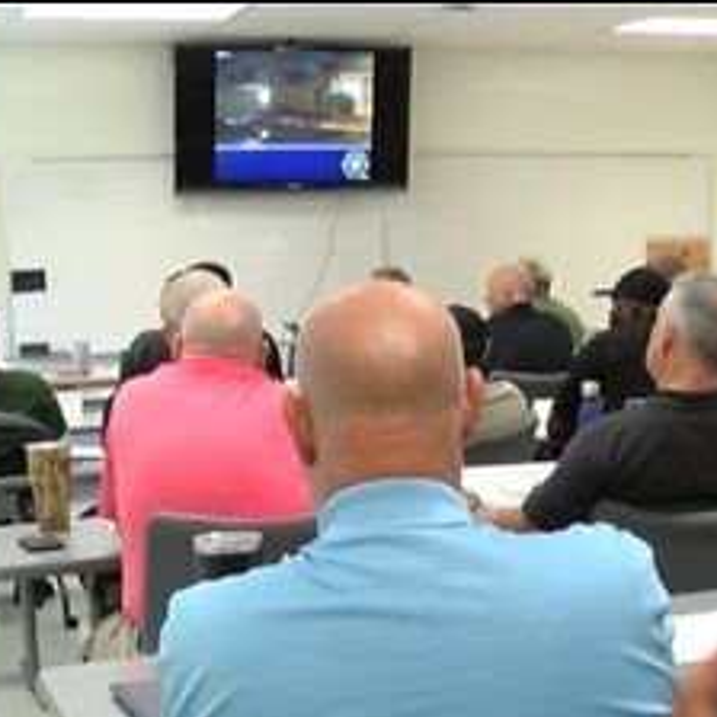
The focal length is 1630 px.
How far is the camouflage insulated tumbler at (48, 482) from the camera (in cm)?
376.8
